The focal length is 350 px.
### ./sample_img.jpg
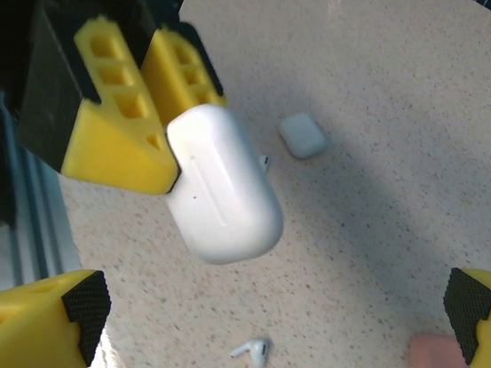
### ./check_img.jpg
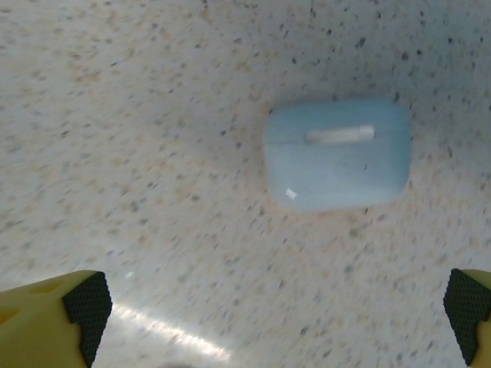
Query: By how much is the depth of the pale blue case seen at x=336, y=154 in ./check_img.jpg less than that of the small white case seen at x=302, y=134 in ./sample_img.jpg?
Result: 271mm
